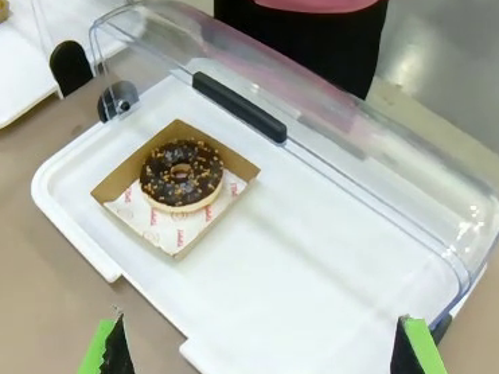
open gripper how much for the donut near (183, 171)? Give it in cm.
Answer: approximately 9.2 cm
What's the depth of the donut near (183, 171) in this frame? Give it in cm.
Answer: approximately 53.6 cm
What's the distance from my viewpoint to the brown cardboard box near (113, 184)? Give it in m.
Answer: approximately 0.532 m
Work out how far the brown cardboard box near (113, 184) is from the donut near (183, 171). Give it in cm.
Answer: approximately 8.1 cm
